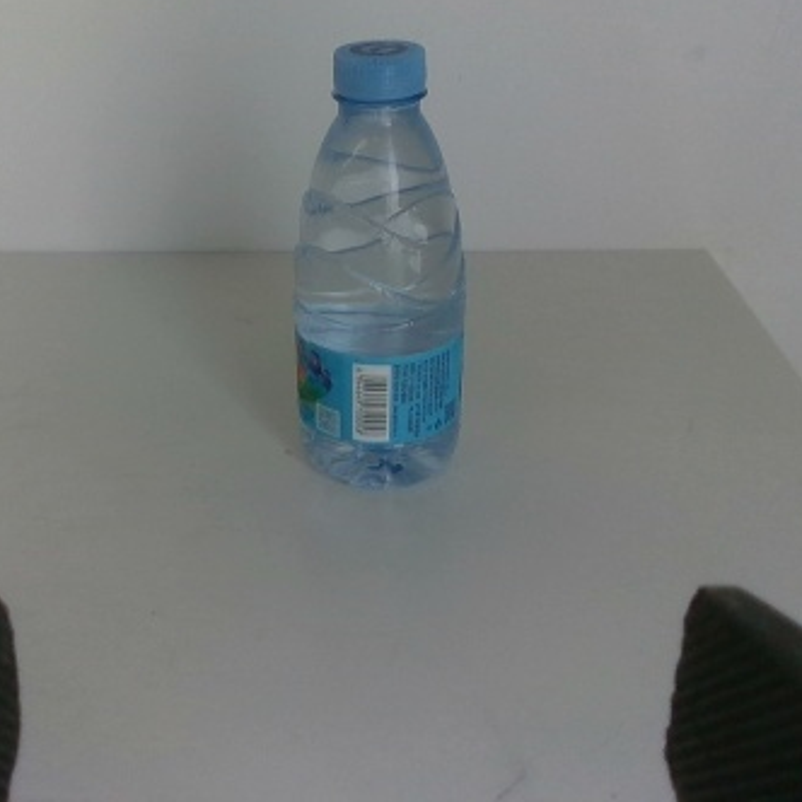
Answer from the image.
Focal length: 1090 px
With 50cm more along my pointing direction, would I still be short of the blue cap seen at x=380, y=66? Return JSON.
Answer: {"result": false}
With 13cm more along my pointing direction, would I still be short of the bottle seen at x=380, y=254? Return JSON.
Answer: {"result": true}
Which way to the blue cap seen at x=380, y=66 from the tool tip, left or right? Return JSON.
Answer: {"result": "right"}
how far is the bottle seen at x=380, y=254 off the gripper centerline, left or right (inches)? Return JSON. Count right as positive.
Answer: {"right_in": 0.9}
